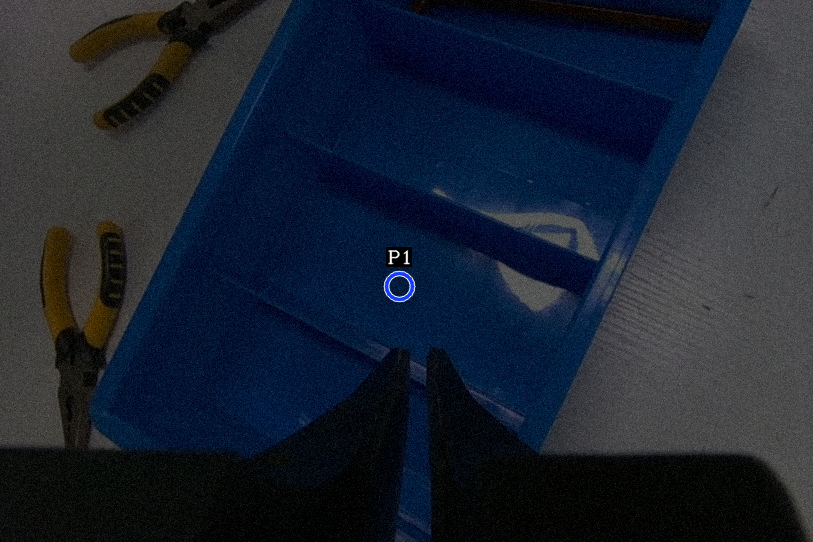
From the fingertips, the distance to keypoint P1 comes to 16.8 centimetres.
